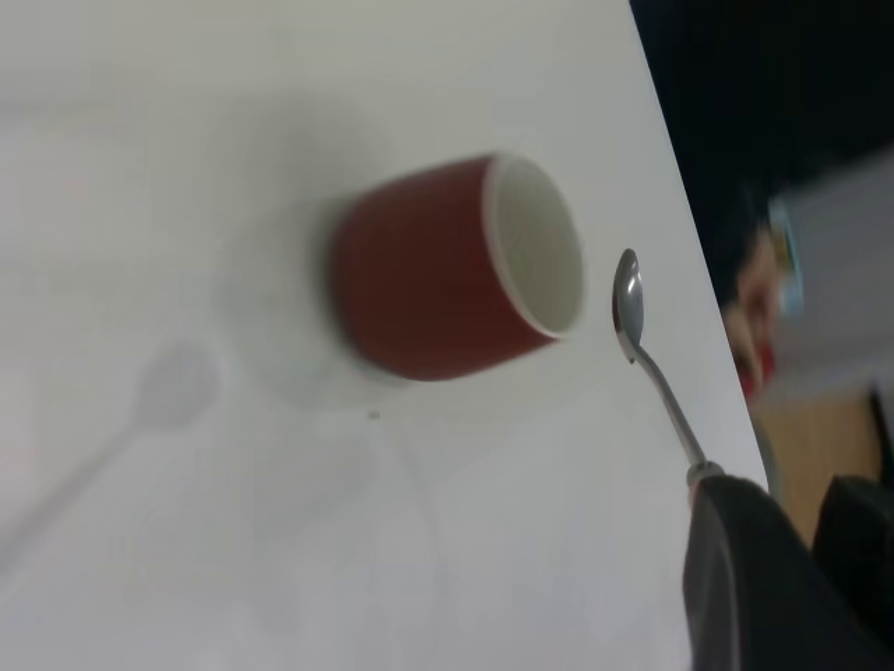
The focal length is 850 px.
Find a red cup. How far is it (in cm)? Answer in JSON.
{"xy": [457, 259], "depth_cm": 33.6}
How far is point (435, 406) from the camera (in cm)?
42.1
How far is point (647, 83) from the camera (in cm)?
76.6
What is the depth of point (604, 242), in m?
0.629
